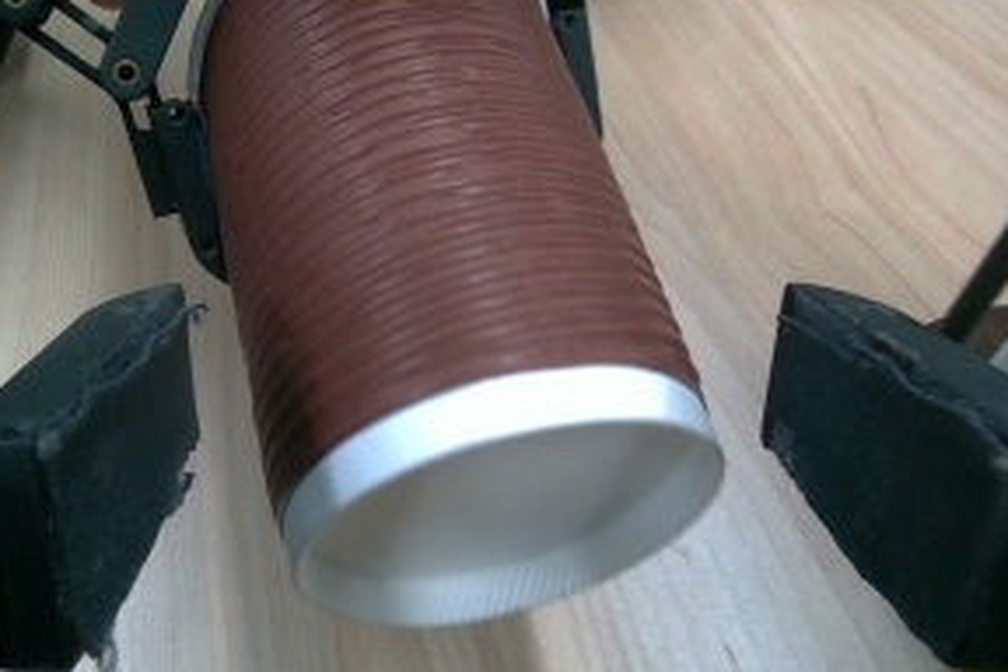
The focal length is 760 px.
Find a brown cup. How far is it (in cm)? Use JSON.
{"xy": [495, 460], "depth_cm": 9.5}
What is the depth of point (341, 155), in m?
0.114
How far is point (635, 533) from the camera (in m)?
0.117
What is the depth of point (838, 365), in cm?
8.1
